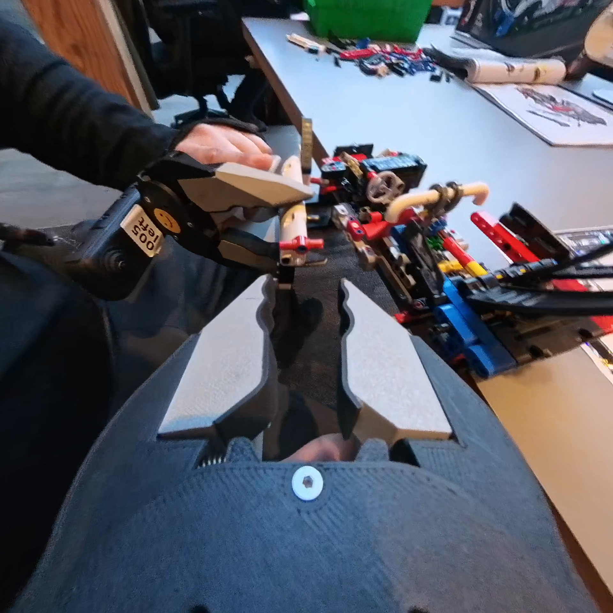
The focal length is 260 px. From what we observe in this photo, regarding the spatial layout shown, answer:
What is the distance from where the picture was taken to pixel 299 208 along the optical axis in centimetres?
15.7

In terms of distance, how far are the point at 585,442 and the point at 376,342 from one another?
0.153 metres

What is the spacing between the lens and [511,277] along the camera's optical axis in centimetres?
13.1

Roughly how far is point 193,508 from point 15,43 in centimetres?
40.9

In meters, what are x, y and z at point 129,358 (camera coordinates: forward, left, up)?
(0.264, 0.181, -0.054)

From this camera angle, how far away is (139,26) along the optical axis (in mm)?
1033

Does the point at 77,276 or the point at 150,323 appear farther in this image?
the point at 150,323

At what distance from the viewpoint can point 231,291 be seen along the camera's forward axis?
36.3 centimetres

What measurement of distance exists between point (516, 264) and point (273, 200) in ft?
0.499

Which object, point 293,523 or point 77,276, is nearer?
point 293,523

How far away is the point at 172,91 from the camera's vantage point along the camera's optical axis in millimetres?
1252

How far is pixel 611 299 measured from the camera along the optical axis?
97 mm

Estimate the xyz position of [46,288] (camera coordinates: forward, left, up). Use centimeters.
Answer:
(21.8, 22.0, 1.5)

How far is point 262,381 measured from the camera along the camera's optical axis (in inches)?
2.95

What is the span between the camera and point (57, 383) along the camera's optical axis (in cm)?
19.8

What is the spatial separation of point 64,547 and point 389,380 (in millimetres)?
76

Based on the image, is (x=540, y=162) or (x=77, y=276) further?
(x=540, y=162)

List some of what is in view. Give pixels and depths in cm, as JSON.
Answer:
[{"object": "green bin", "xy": [365, 16], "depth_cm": 62.2}, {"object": "box", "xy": [530, 23], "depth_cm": 61.9}, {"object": "open instruction booklet", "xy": [563, 109], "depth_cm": 44.1}, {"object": "model", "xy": [431, 258], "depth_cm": 14.0}, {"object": "red pin", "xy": [300, 247], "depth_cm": 14.2}, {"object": "grey table", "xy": [464, 132], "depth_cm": 37.3}]
